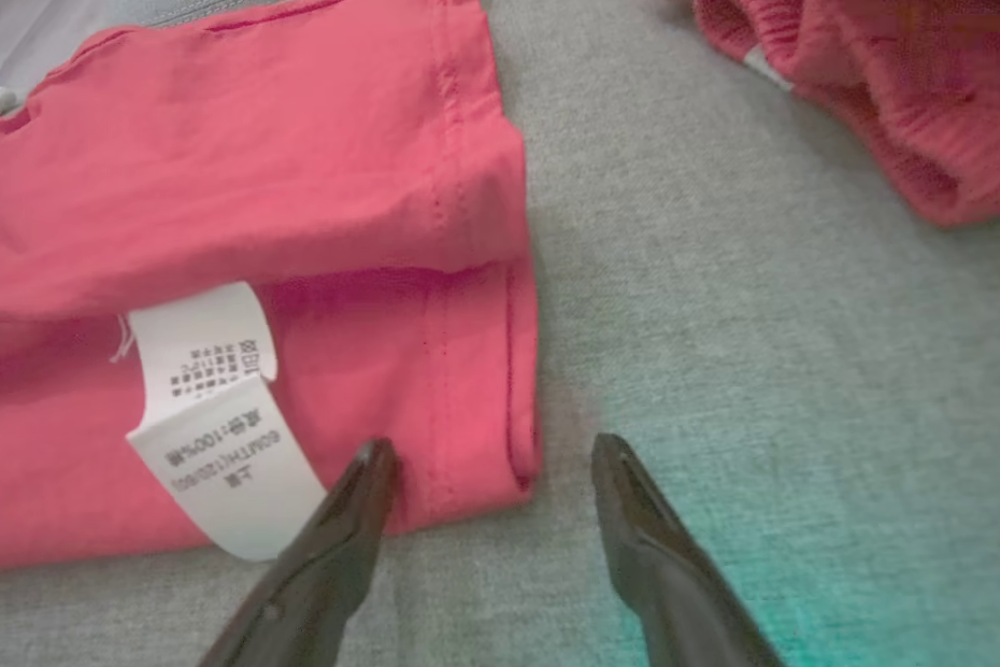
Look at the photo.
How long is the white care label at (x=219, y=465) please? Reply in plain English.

Tip to tip, the white care label at (x=219, y=465) measures about 56 mm.

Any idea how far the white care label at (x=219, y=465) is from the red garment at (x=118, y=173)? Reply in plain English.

The distance from the white care label at (x=219, y=465) to the red garment at (x=118, y=173) is 140 mm.

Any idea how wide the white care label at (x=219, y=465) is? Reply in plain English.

The real-world width of the white care label at (x=219, y=465) is close to 25 mm.

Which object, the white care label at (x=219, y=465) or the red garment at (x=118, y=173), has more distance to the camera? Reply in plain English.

Comparing the red garment at (x=118, y=173) and the white care label at (x=219, y=465), the more distant object is the red garment.

